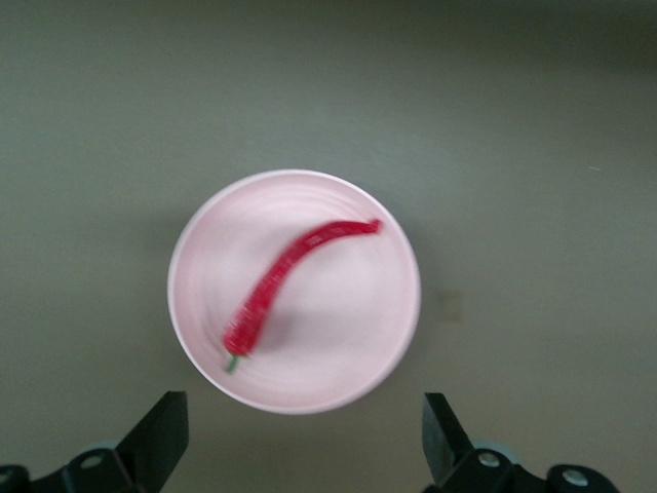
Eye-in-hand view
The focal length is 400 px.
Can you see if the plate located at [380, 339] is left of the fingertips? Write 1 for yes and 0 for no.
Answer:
0
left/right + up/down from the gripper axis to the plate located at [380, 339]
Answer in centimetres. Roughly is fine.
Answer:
It's 5 centimetres right and 3 centimetres down in the gripper's frame.
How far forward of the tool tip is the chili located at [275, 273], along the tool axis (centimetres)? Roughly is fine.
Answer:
17 centimetres from the fingertips.
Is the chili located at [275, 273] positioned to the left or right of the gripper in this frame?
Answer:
That's left.
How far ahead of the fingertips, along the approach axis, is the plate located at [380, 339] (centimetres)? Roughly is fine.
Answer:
17 centimetres.
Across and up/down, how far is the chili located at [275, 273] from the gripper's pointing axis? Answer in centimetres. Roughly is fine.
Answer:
In the gripper's own frame, pointing the fingers straight at the chili located at [275, 273] calls for a shift of 4 centimetres left and 3 centimetres up.
